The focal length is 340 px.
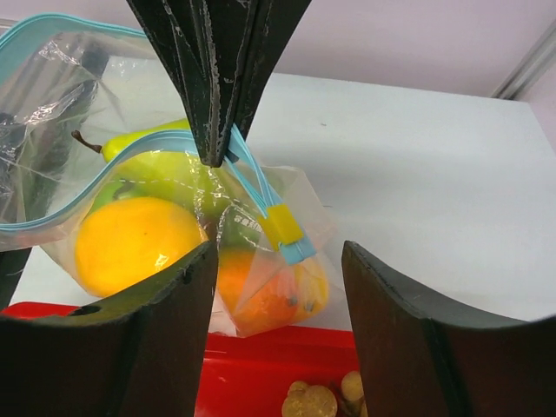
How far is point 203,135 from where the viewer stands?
0.419 ft

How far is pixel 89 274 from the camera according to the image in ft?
0.61

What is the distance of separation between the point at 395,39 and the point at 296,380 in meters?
0.52

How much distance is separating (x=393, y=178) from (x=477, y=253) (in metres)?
0.14

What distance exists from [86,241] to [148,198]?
41 millimetres

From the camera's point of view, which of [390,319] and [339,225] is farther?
[339,225]

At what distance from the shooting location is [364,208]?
42.1 centimetres

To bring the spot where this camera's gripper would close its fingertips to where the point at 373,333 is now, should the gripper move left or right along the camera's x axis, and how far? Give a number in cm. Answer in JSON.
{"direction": "right", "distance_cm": 2.9}

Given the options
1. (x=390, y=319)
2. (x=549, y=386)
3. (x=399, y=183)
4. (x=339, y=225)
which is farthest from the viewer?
(x=399, y=183)

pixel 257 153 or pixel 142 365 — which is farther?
pixel 257 153

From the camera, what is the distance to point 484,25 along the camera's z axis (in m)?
0.52

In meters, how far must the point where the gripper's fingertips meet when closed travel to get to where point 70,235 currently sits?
0.13

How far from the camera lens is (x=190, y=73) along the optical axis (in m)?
0.12

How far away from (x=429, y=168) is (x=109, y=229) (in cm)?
42.0

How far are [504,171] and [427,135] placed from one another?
12.2 cm

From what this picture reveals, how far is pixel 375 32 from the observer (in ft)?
1.74

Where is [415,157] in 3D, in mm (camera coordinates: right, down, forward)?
(195, -72, 478)

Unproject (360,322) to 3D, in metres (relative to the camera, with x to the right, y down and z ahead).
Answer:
(0.028, 0.039, 0.115)

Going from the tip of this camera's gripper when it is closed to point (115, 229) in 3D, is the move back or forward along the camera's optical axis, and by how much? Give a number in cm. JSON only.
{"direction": "forward", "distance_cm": 4.1}

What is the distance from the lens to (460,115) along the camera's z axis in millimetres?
539

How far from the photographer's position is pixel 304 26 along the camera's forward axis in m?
0.52

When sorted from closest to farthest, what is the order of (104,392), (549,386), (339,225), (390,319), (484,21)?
(549,386) → (104,392) → (390,319) → (339,225) → (484,21)

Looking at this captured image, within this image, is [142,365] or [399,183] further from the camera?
[399,183]

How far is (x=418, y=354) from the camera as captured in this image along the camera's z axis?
65 millimetres

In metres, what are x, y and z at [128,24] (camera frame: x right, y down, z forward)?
(-0.238, -0.290, 0.532)

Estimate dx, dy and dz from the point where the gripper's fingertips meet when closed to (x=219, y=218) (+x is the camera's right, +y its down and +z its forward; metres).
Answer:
(-0.036, -0.010, 0.061)

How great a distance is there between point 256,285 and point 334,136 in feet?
1.03
